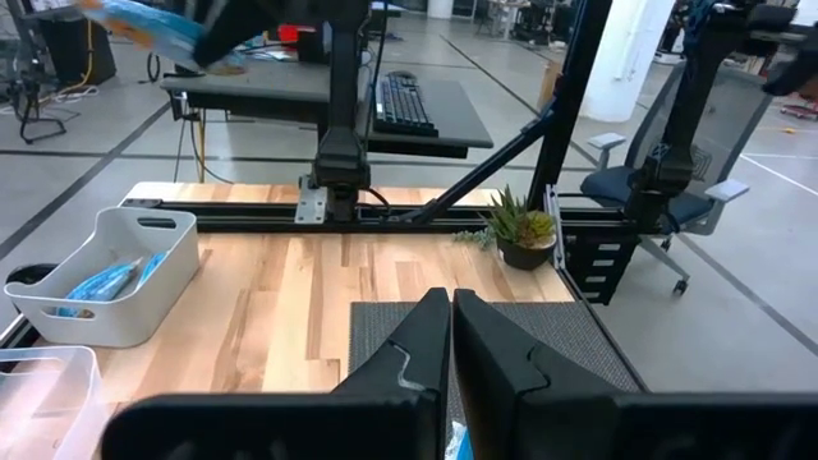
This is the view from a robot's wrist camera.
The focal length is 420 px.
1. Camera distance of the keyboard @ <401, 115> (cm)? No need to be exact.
105 cm
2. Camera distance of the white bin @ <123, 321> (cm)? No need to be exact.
47 cm
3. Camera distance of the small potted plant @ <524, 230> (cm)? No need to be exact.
67 cm
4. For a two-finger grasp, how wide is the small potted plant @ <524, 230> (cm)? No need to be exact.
12 cm
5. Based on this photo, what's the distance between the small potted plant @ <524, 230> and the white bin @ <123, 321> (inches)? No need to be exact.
22 in
